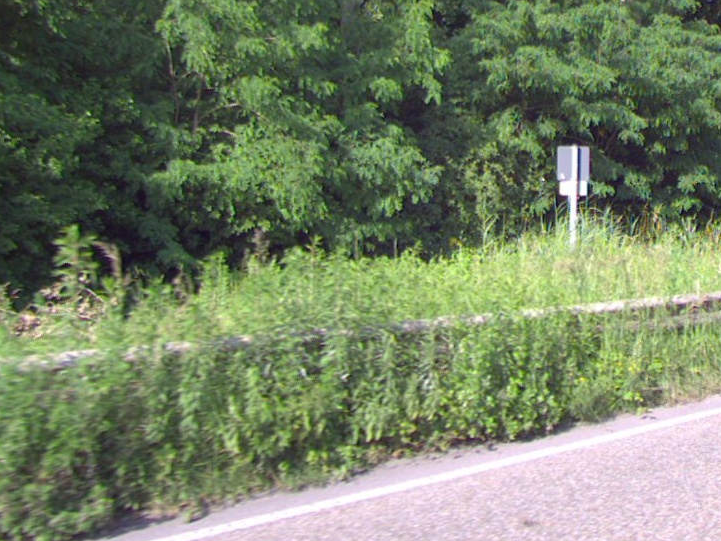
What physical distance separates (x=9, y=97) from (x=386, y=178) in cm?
754

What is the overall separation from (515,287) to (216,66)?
12070 millimetres

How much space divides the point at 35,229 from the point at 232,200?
457cm

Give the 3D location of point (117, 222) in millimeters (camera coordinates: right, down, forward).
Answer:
(-4512, -882, 19129)

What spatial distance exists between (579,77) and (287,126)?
8.83 m

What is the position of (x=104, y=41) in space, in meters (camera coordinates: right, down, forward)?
(-4.81, -4.19, 19.16)

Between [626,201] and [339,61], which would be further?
[626,201]

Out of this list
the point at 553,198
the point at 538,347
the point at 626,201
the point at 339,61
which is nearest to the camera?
the point at 538,347

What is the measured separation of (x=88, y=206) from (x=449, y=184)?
421 inches

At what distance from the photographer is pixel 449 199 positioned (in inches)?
976

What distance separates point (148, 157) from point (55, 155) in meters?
3.78

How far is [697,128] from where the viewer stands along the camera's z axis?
2729cm

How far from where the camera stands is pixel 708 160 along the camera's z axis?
28.7m

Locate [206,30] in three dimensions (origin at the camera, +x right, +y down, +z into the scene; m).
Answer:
(-2.76, -4.20, 18.13)

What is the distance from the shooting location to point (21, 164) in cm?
1561

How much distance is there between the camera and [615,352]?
743 centimetres

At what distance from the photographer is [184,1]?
747 inches

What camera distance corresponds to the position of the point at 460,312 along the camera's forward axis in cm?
685

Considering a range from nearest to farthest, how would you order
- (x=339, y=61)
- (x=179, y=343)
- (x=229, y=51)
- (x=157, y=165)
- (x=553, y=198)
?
(x=179, y=343), (x=229, y=51), (x=157, y=165), (x=339, y=61), (x=553, y=198)

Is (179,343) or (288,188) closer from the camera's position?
(179,343)

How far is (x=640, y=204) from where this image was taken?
2832 centimetres

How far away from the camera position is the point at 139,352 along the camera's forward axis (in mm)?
5482

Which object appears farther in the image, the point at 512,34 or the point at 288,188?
the point at 512,34
